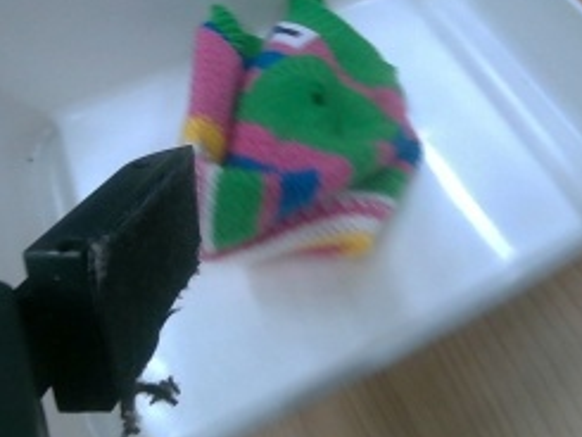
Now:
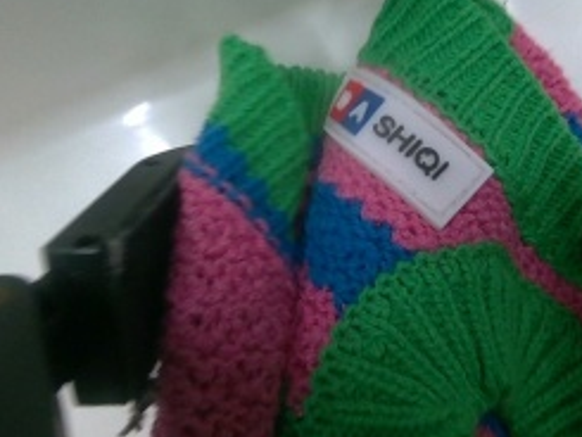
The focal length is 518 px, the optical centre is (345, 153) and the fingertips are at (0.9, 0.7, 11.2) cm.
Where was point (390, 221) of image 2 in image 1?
[283, 51]
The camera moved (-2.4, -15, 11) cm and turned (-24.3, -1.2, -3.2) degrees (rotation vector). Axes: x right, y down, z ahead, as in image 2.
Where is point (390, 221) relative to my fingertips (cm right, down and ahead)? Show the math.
In image 1: (283, 51)
Lens distortion: small
Corrected for the turn = (283, 51) rotated by (24.3, 1.2, 3.2) degrees = (297, -219)
Disparity in y = -219 - 221 = -440 px
Pixels from centre = -219 - 153 = -372 px
Depth = (focal length * move down - pixels from centre * move ahead) / disparity = (518 * (-15) - (-372) * 11) / (-440) = (-7770 - (-4092)) / (-440) = -3678 / (-440) = 8.4 cm
Right of the camera = (x - centre x) * depth / focal length = (390 - 345) * 8.4 / 518 = 0.7 cm
Down from the camera = (y - centre y) * depth / focal length = (221 - 153) * 8.4 / 518 = 1.1 cm
From the fingertips = (right, down, depth) - fingertips = (0.7, 1.1, 8.4) - (0.9, 0.7, 11.2) = (-0.2, 0.4, -2.8) cm
Would the fingertips close on that exact spot? maybe
